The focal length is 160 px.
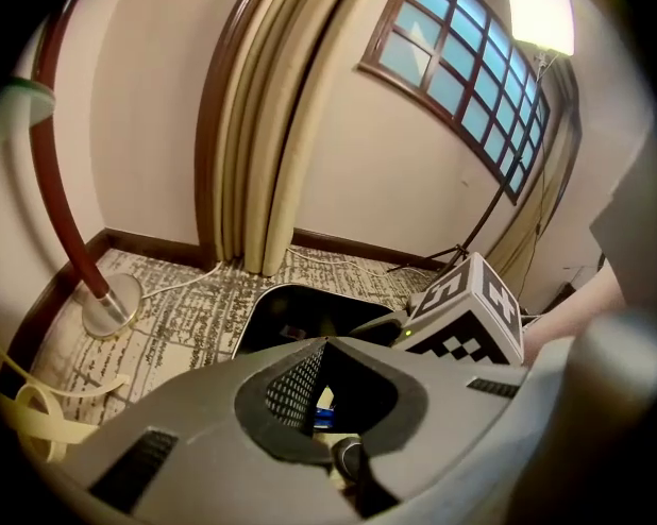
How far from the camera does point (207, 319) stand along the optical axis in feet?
1.428

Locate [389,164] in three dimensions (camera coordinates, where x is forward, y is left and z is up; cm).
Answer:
(69.0, -30.6, 48.7)

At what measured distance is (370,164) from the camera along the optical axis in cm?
68.2

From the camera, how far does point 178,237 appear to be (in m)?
0.468

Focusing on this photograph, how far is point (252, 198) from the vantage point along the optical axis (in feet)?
1.478

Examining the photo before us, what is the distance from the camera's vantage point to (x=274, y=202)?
46.3 centimetres

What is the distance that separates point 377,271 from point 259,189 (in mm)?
802

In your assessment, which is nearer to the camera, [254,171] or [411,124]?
[254,171]

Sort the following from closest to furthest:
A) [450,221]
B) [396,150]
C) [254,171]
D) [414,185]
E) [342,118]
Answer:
1. [254,171]
2. [342,118]
3. [396,150]
4. [414,185]
5. [450,221]

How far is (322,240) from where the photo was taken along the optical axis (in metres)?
0.914

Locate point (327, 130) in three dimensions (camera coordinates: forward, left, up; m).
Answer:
(0.561, 0.000, 0.563)

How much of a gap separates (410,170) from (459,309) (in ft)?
2.962

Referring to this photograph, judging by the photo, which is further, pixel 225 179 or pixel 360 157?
pixel 360 157

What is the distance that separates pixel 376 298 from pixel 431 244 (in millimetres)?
679

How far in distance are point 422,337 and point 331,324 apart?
271mm

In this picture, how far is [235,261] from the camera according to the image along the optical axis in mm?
655

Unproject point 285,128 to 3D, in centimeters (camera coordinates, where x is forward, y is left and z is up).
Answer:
(34.5, 11.5, 36.4)

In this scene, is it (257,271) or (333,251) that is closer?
(257,271)

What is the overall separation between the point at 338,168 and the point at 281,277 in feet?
1.864

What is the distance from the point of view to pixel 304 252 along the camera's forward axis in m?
0.878

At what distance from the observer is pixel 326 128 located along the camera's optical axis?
55.4cm

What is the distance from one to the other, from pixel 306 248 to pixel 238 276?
41.9 cm

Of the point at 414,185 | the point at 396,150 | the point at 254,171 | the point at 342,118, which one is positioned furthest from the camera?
the point at 414,185
